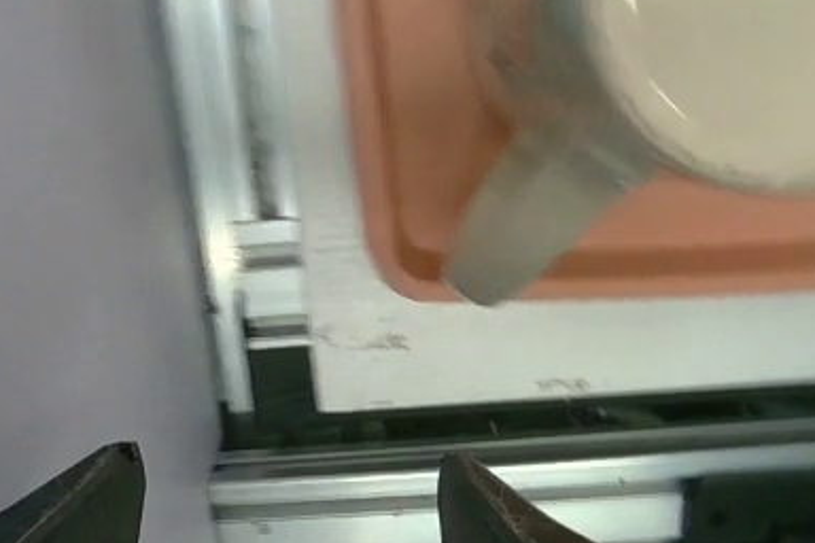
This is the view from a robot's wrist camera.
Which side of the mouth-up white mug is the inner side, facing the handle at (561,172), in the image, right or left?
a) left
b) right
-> a
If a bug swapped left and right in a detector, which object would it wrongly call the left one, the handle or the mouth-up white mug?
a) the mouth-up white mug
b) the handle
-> a
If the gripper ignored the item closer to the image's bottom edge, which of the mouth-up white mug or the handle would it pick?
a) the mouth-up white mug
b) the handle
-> a
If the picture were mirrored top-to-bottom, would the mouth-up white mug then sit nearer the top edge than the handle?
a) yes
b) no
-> b
